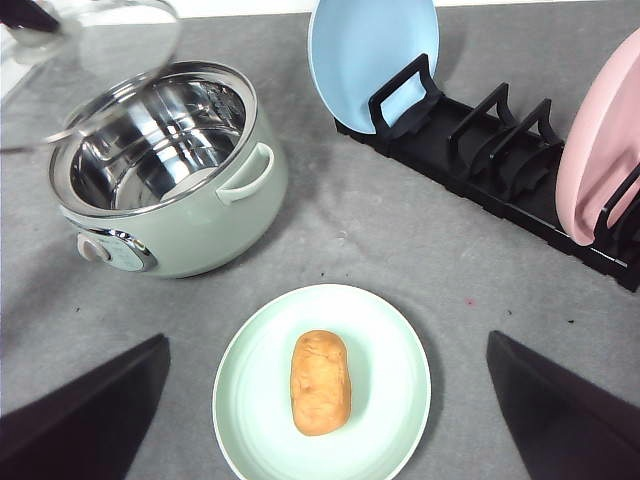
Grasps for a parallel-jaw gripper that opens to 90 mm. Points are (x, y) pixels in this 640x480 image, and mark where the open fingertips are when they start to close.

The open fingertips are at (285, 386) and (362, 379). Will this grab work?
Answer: Yes

